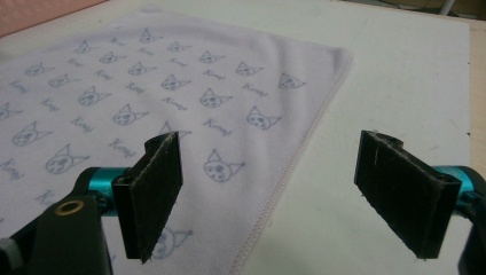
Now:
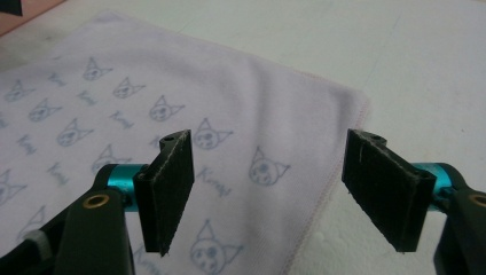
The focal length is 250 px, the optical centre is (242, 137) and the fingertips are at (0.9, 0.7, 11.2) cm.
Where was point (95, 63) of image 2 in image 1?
[149, 33]
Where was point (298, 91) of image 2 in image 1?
[305, 49]
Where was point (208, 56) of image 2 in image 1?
[237, 31]
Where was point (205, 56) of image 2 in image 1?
[236, 31]
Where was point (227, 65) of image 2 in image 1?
[252, 36]
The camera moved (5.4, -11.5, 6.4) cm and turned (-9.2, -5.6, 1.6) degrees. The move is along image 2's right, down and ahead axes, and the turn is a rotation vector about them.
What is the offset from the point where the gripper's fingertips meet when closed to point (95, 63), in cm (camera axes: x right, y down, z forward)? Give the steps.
Same point in image 1: (149, 33)
Lens distortion: small
Without the rotation = (149, 33) rotated by (9.2, 5.6, -1.6) degrees = (166, -11)
Disparity in y = -11 - 63 = -74 px
Pixels from centre = -11 - 137 = -148 px
Depth = (focal length * move down - pixels from centre * move ahead) / disparity = (250 * (-11.5) - (-148) * 6.4) / (-74) = (-2875 - (-947.2)) / (-74) = -1927.8 / (-74) = 26.1 cm
Right of the camera: about -15.5 cm
Down from the camera: about -7.8 cm
Offset = (right, down, depth) - fingertips = (-15.5, -7.8, 26.1) - (0.9, 0.7, 11.2) = (-16.4, -8.5, 14.9) cm
Is that point where the fingertips would close? no
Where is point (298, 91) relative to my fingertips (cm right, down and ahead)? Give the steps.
Same point in image 1: (305, 49)
Lens distortion: small
Without the rotation = (305, 49) rotated by (9.2, 5.6, -1.6) degrees = (334, -5)
Disparity in y = -5 - 91 = -96 px
Pixels from centre = -5 - 137 = -142 px
Depth = (focal length * move down - pixels from centre * move ahead) / disparity = (250 * (-11.5) - (-142) * 6.4) / (-96) = (-2875 - (-908.8)) / (-96) = -1966.2 / (-96) = 20.5 cm
Right of the camera = (x - centre x) * depth / focal length = (298 - 242) * 20.5 / 250 = 4.6 cm
Down from the camera = (y - centre y) * depth / focal length = (91 - 137) * 20.5 / 250 = -3.8 cm
Offset = (right, down, depth) - fingertips = (4.6, -3.8, 20.5) - (0.9, 0.7, 11.2) = (3.7, -4.5, 9.3) cm
Is that point where the fingertips would close? no
